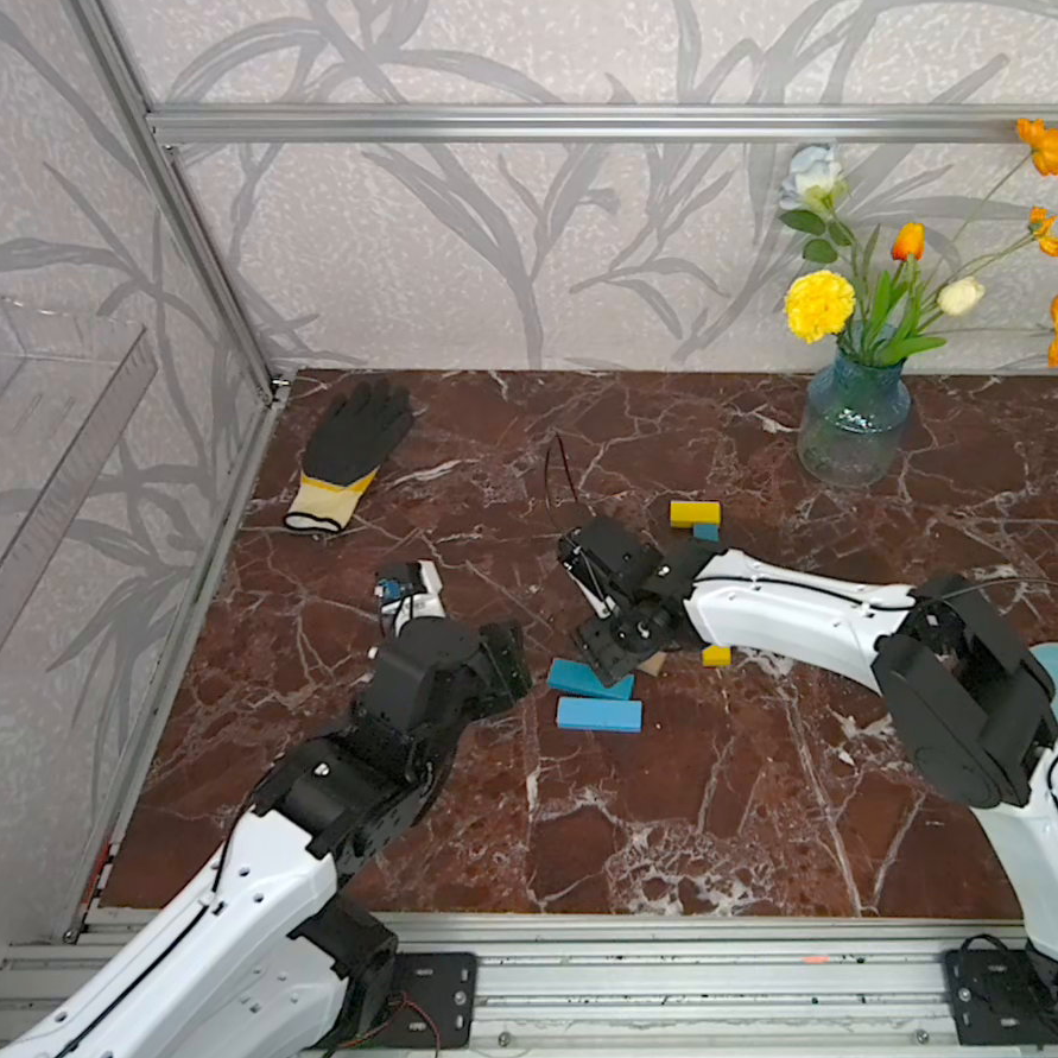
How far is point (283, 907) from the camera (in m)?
0.511
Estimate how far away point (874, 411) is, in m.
1.050
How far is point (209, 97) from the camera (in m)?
0.957
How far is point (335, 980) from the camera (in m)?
0.627
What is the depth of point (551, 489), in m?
1.116
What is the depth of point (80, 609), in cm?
88.7
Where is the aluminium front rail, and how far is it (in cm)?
(652, 984), 77.0 cm
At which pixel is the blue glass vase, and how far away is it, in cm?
(855, 406), 102.9 cm
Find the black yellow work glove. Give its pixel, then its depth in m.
(349, 438), 1.156 m
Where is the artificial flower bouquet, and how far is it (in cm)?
(900, 293), 98.7 cm
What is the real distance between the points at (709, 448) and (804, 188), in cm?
35.6
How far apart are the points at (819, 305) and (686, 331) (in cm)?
35.0
